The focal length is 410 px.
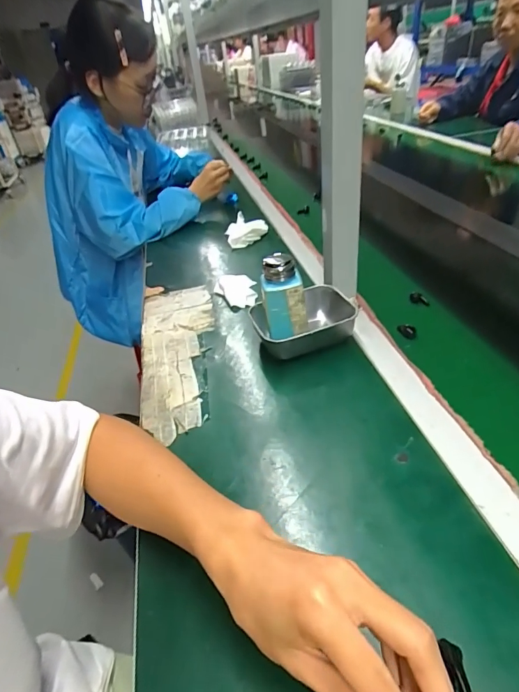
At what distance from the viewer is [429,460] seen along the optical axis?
402 millimetres

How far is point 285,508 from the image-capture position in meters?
0.39

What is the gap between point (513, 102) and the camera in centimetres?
149.0

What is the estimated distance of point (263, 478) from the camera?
41.3 centimetres

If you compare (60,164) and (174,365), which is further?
(60,164)

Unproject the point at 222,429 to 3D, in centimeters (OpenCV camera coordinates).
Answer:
(-4.2, 9.6, 47.0)

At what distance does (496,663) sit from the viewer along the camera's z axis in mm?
269

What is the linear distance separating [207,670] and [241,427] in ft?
0.75

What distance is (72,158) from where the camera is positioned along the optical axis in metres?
0.92

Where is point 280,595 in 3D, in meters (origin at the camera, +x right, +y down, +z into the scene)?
(0.012, 0.138, 0.226)

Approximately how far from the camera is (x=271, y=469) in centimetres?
42.1

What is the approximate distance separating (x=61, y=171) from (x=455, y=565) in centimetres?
106.6

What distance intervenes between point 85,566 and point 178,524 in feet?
3.28

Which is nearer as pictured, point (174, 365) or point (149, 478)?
point (149, 478)

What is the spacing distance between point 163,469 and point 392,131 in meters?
2.01

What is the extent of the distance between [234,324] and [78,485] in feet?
1.12

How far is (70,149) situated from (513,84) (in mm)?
1534

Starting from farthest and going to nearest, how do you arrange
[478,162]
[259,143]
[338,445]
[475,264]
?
[259,143], [475,264], [478,162], [338,445]

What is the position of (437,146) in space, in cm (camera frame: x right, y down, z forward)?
(67.9, -75.9, 155.4)

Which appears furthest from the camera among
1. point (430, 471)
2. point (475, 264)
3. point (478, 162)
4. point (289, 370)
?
point (475, 264)

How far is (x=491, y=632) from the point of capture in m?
0.28

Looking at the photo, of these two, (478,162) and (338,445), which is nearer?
(338,445)

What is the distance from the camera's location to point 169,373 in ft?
1.83
